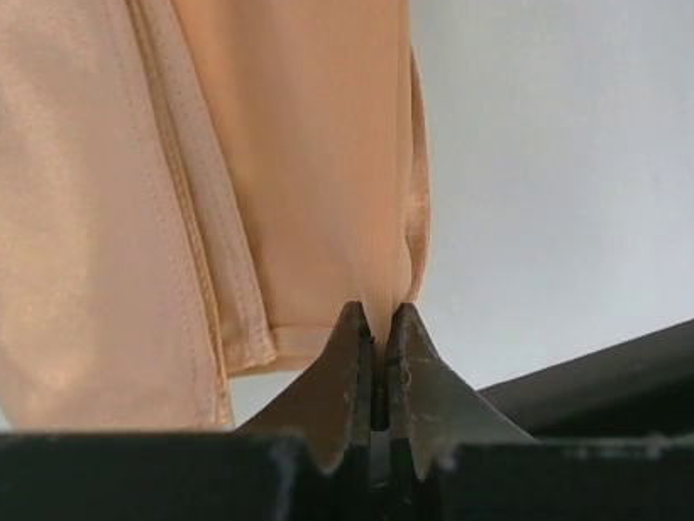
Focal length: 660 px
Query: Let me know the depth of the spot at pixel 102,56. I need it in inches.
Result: 6.6 inches.
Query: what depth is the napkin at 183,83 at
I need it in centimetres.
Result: 17.0 centimetres.
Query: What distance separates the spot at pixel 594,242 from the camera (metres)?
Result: 0.198 metres.
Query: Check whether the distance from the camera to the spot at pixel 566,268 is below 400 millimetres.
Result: Yes.
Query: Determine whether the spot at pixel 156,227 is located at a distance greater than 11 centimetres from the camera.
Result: Yes.
